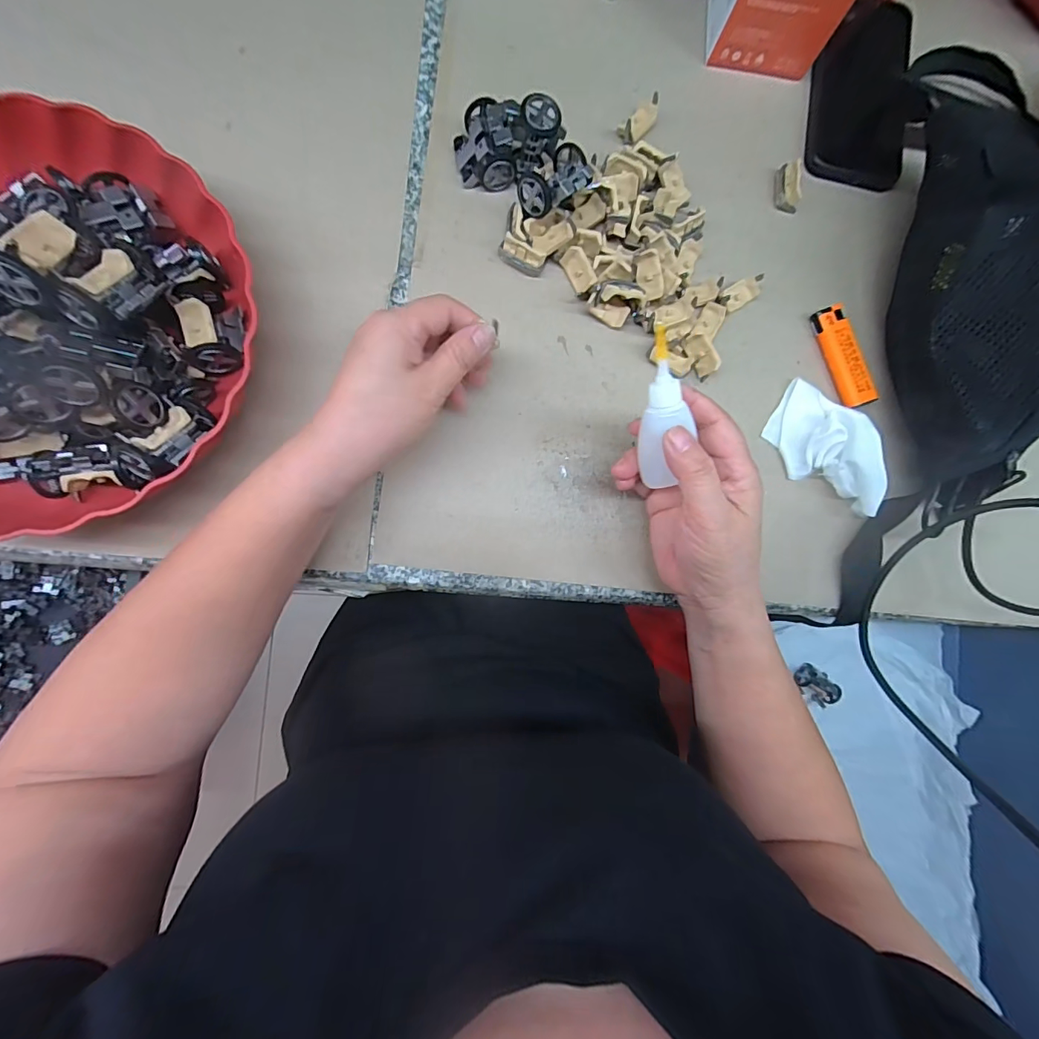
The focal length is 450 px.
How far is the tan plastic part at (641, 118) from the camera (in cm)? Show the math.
Endpoints: (658, 98), (621, 139)
Physical size ≈ 4.3 cm
Size in pixels = √((658 - 621)² + (139 - 98)²) = 55 px
Depth = focal length × physical size / size in pixels = 450 × 4.3 / 55 = 35.2 cm
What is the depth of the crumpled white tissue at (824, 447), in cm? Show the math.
Endpoints: (766, 421), (887, 488)
Physical size ≈ 10.2 cm
Size in pixels = √((887 - 766)² + (488 - 421)²) = 138 px
Depth = focal length × physical size / size in pixels = 450 × 10.2 / 138 = 33.3 cm
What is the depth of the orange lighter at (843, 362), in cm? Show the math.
Endpoints: (824, 308), (862, 406)
Physical size ≈ 8.2 cm
Size in pixels = √((862 - 824)² + (406 - 308)²) = 105 px
Depth = focal length × physical size / size in pixels = 450 × 8.2 / 105 = 35.1 cm
